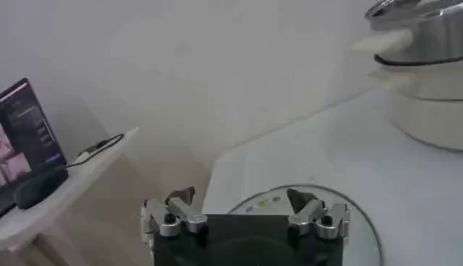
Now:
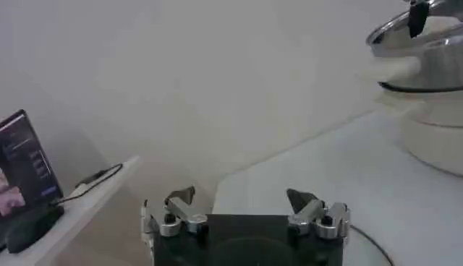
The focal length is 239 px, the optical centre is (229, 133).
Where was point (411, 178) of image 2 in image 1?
[398, 151]
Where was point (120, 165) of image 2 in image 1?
[121, 135]
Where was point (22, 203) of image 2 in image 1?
[28, 169]
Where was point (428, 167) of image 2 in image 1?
[416, 141]
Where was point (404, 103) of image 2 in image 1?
[396, 76]
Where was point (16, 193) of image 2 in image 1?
[21, 160]
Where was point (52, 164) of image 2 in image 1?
[55, 133]
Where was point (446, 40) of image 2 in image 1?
[441, 10]
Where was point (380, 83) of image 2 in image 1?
[375, 57]
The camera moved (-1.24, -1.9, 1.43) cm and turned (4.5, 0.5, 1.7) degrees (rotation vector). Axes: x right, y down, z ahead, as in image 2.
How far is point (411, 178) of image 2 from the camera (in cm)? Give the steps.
In image 1: (398, 151)
Lens distortion: small
Corrected for the turn = (398, 151) rotated by (-4.5, -0.5, -1.7) degrees = (397, 165)
Parallax in x = 397 - 411 = -14 px
Pixels from centre = 397 - 229 = 168 px
Depth = (focal length * move right - pixels from centre * move ahead) / parallax = (239 * (-1.24) - 168 * 1.43) / (-14) = (-296.36 - 240.24) / (-14) = -536.6 / (-14) = 38.3 cm
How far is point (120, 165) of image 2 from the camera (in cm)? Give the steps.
In image 1: (121, 135)
Lens distortion: small
Corrected for the turn = (121, 135) rotated by (-4.5, -0.5, -1.7) degrees = (118, 157)
Parallax in y = 157 - 165 = -8 px, too small to triangulate
Depth by eye: about 60.8 cm
